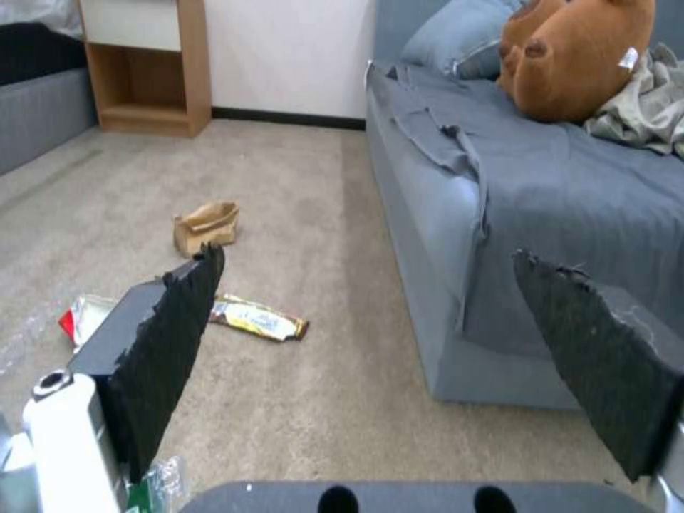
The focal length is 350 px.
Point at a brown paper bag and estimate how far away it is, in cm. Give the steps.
Location: (212, 223)
Opposite edges: (174, 238), (237, 217)
Apparent span = sqrt((237 - 174)^2 + (238 - 217)^2) = 66 px
Physical span ≈ 16.4 cm
Depth = focal length * physical span / apparent span = 350 * 16.4 / 66 = 87.0 cm
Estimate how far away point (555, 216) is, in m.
0.41
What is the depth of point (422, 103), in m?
0.75
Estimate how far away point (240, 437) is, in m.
0.52
